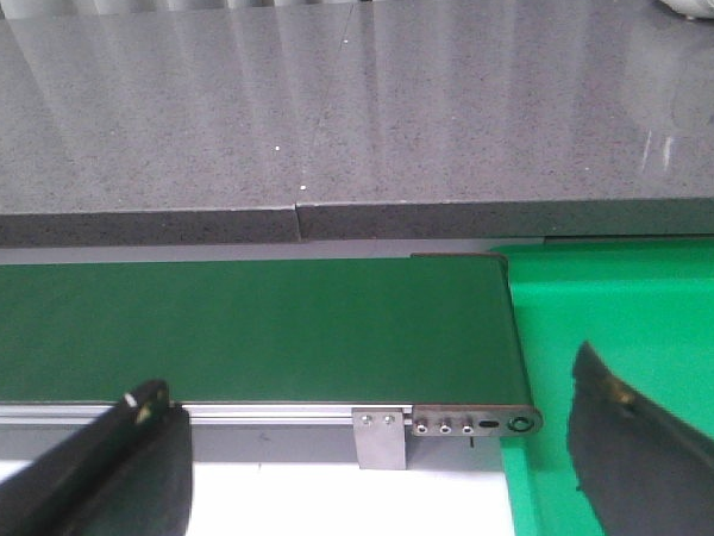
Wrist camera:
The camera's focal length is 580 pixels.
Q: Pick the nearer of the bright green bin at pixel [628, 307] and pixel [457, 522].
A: Pixel [457, 522] is closer to the camera.
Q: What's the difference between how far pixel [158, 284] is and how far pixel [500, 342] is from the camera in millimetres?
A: The gap is 74 mm.
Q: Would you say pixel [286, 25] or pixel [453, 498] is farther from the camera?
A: Pixel [286, 25], it's more distant.
